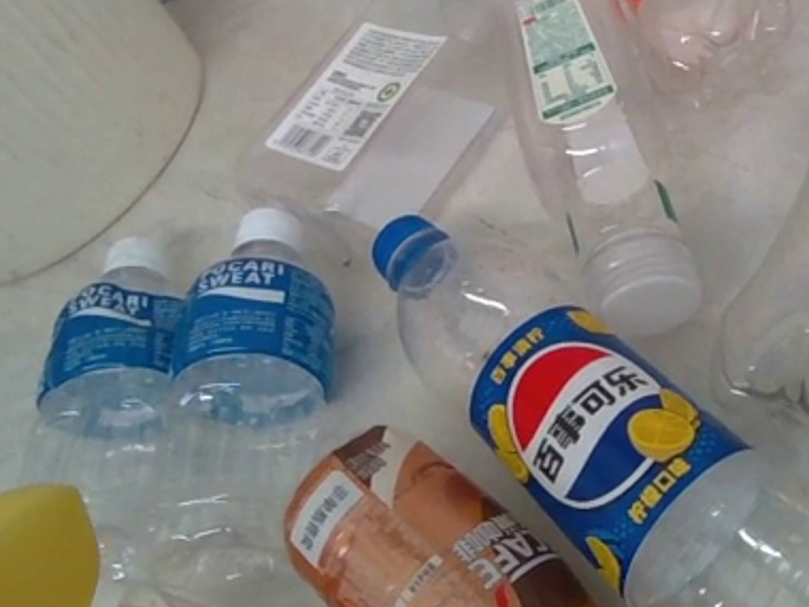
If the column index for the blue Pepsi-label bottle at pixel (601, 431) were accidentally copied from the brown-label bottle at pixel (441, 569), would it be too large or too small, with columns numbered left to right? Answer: too small
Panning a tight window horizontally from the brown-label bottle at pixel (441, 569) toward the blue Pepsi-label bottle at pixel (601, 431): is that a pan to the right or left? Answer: right
